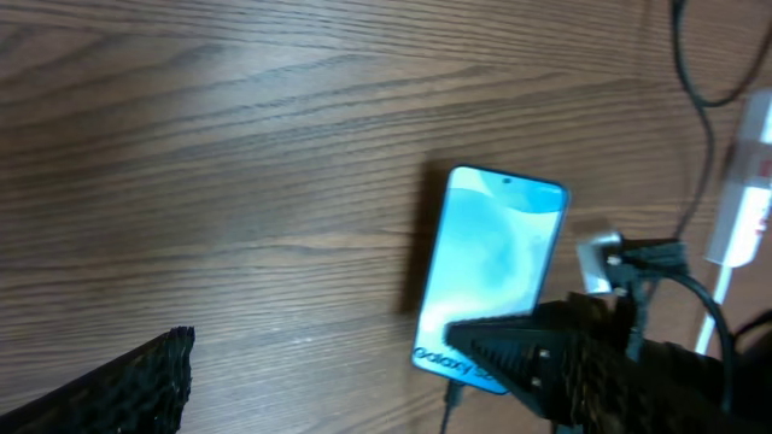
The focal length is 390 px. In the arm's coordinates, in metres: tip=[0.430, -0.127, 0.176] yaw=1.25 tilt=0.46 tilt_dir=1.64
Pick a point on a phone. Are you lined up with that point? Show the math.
Phone: pixel (502, 206)
Going straight down, the gripper lands at: (269, 195)
Error right in the picture ≈ 0.142 m
Error up in the picture ≈ -0.008 m
Picture right, in the arm's axes = (cos(yaw), sin(yaw)) = (cos(1.25), sin(1.25)) = (0.315, 0.949)
Picture up, in the arm's axes = (-sin(yaw), cos(yaw)) = (-0.949, 0.315)
Move = error right × picture right + error up × picture up = 0.142 × (0.315, 0.949) + (-0.008) × (-0.949, 0.315) = (0.052, 0.132) m
Target = tip + move = (0.430, -0.127) + (0.052, 0.132) = (0.482, 0.005) m
Distance to move = √(0.052² + 0.132²) = 0.142 m
Lined up (within 0.02 m)? 0.142 ≥ 0.02, so no
